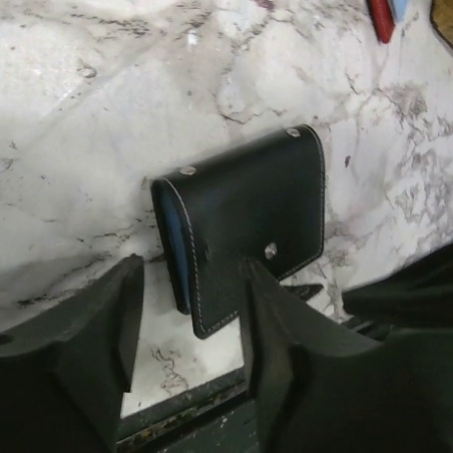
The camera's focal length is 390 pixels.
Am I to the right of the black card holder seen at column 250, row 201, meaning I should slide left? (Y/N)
N.

